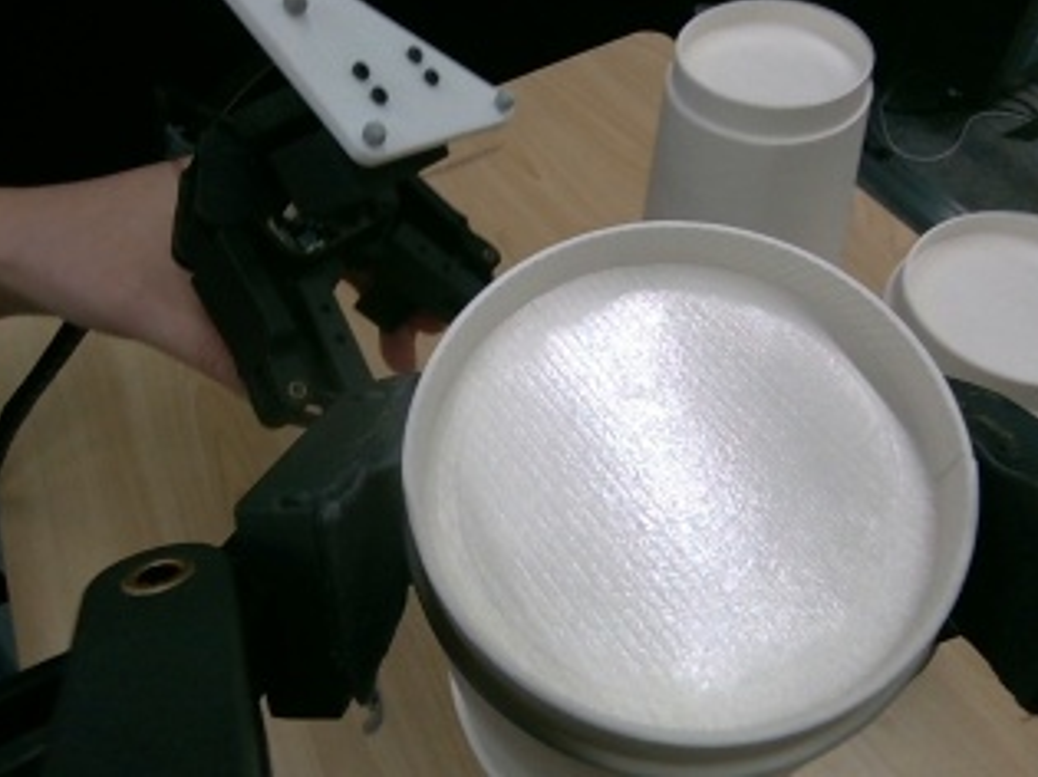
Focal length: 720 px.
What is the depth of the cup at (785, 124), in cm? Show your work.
Actual span ~ 6.1 cm
Edge pixels: (663, 100), (860, 140)
Apparent span = sqrt((860 - 663)**2 + (140 - 100)**2) = 201 px
Depth = focal length * actual span / apparent span = 720 * 6.1 / 201 = 21.9 cm
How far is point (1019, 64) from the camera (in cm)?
158.4
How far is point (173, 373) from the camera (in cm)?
46.3
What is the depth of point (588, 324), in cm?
9.0
